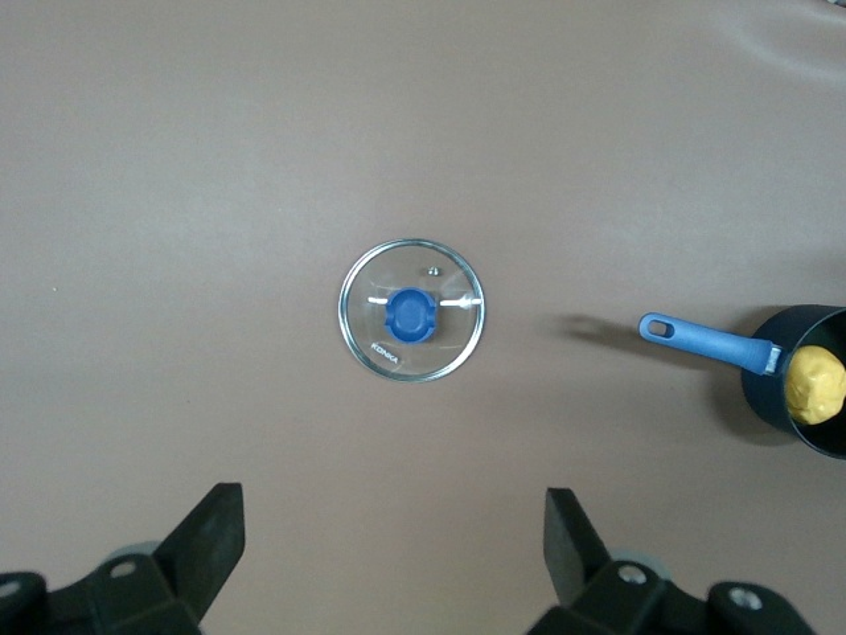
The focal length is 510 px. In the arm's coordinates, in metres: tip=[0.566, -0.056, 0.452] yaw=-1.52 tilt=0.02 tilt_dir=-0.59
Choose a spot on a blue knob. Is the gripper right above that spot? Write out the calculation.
Blue knob: pixel (410, 310)
Spot straight below the gripper: (413, 348)
Offset right in the picture ≈ -0.002 m
Offset up in the picture ≈ 0.050 m
Picture right, in the arm's axes = (cos(yaw), sin(yaw)) = (cos(-1.52), sin(-1.52)) = (0.051, -0.999)
Picture up, in the arm's axes = (-sin(yaw), cos(yaw)) = (0.999, 0.051)
Move = offset right × picture right + offset up × picture up = -0.002 × (0.051, -0.999) + 0.050 × (0.999, 0.051) = (0.050, 0.005) m
Target = tip + move = (0.566, -0.056) + (0.050, 0.005) = (0.616, -0.051) m
Distance to move = √(0.050² + 0.005²) = 0.050 m
Lined up (within 0.02 m)? 0.050 ≥ 0.02, so no
